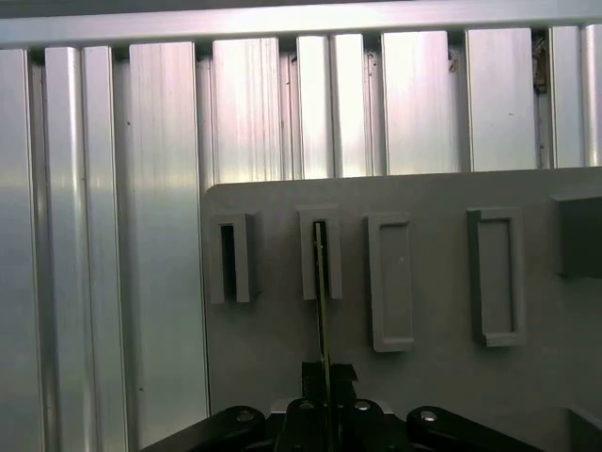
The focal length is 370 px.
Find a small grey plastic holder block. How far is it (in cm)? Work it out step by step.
Pixel: (496, 259)
Edge pixels: (494, 208), (500, 346)
Size in pixels = sqrt((500 - 494)**2 + (346 - 208)**2) = 138 px
Real size ~ 5.9 cm
Depth = focal length * real size / size in pixels = 370 * 5.9 / 138 = 15.8 cm
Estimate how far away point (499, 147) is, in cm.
17.3
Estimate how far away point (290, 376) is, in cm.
16.8
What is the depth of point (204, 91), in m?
0.18
